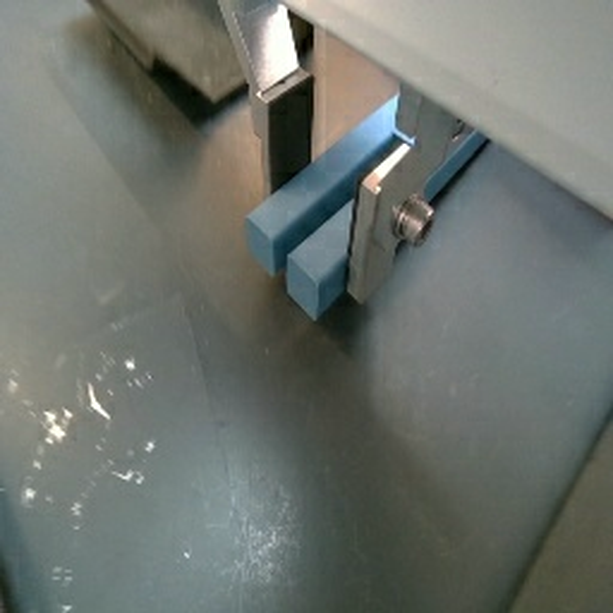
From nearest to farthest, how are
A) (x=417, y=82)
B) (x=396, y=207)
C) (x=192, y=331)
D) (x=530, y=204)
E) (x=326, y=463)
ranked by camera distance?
(x=417, y=82), (x=396, y=207), (x=326, y=463), (x=192, y=331), (x=530, y=204)

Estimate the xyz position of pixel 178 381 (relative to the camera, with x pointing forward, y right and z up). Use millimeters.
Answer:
(144, -47, -21)

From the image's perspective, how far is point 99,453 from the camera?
0.133 meters

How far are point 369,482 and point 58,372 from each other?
12.3cm

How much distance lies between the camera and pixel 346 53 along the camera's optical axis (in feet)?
0.764

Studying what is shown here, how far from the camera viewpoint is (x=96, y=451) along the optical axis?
13.3cm

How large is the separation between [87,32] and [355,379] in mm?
241

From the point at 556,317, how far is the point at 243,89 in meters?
0.182

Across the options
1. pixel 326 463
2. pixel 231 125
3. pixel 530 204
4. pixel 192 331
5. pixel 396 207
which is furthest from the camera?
pixel 231 125

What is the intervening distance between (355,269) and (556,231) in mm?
120

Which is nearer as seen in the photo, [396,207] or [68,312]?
[396,207]

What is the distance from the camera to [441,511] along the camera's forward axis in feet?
0.415

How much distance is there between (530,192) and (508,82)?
0.522ft

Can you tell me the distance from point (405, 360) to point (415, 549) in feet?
0.170

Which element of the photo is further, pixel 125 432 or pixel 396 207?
pixel 125 432

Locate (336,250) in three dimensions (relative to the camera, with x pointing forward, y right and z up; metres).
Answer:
(0.126, 0.012, 0.015)

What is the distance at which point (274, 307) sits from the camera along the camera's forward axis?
0.158 meters

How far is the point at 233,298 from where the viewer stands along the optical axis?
160 millimetres

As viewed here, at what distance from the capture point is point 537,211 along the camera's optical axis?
0.182 m

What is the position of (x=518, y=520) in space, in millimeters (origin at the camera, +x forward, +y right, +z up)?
(126, 74, -54)

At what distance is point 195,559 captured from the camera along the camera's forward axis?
0.394ft

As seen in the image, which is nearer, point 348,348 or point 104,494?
point 104,494

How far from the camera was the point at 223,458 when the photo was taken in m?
0.133
